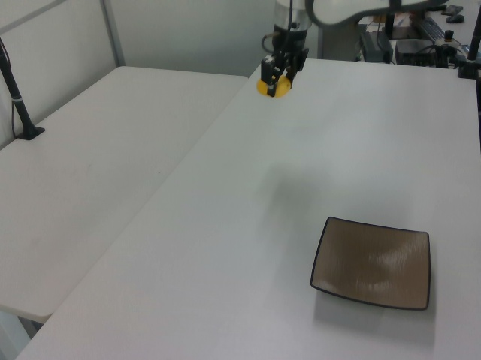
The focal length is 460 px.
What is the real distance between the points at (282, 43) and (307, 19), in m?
0.075
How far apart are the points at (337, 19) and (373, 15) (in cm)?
6.6
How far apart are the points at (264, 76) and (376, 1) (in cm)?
32.5
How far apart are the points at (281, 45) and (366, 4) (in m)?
0.236
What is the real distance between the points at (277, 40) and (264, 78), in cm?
9.4
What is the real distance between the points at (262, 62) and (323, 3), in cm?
23.5
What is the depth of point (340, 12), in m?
0.841
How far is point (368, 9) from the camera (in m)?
0.835
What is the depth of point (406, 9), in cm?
82.5
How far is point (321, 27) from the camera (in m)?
0.888
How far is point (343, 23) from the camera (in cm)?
86.3
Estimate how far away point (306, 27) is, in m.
0.990
